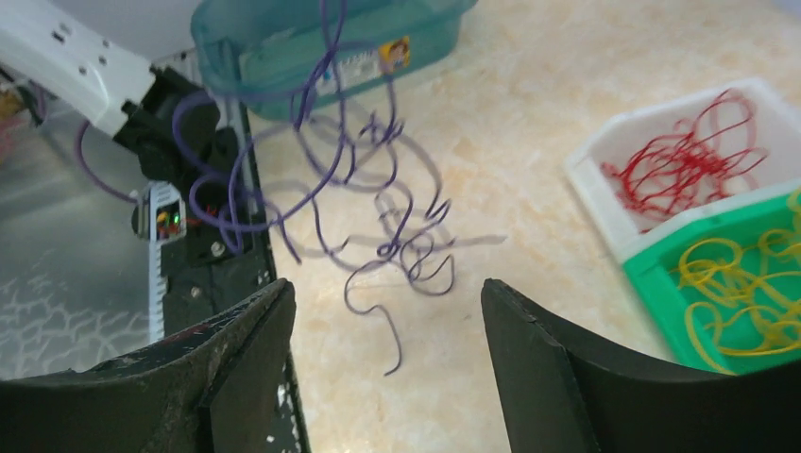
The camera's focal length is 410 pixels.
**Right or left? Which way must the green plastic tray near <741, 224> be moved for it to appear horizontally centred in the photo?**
Left.

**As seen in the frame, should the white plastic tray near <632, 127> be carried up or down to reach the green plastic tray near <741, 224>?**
Down.

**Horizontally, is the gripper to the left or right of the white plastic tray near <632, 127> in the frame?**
Left.

